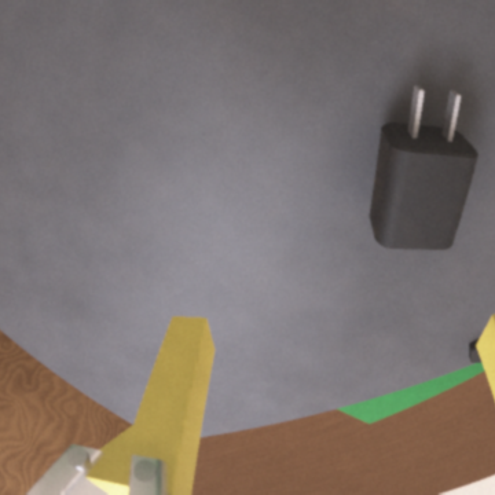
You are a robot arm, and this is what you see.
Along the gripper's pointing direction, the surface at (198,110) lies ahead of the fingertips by 3 inches.
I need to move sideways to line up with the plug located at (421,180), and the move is 1 inch to the right.
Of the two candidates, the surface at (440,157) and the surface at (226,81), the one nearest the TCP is the surface at (440,157).
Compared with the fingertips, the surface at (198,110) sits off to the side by 2 inches to the left.
